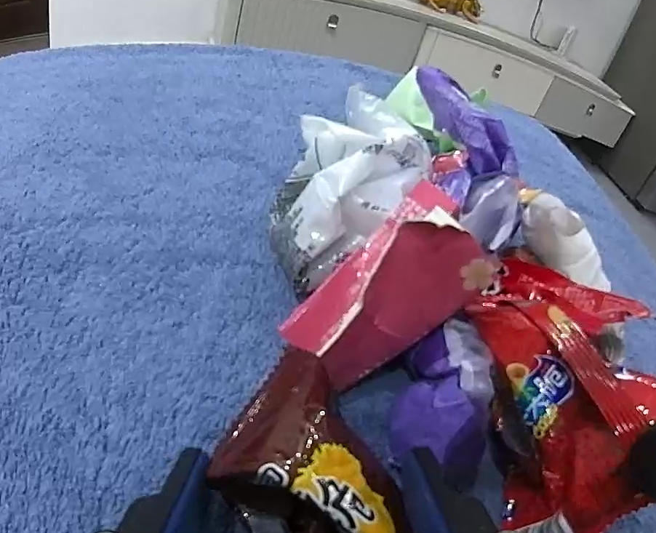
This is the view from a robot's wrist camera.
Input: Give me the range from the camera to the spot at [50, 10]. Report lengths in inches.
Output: 45.5 in
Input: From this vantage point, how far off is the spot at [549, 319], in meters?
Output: 0.125 m
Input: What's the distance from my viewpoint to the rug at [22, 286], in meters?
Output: 0.149 m
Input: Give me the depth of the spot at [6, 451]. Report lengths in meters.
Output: 0.104 m
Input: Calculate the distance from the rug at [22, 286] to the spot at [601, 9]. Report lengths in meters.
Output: 2.390 m
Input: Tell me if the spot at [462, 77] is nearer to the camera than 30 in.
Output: no
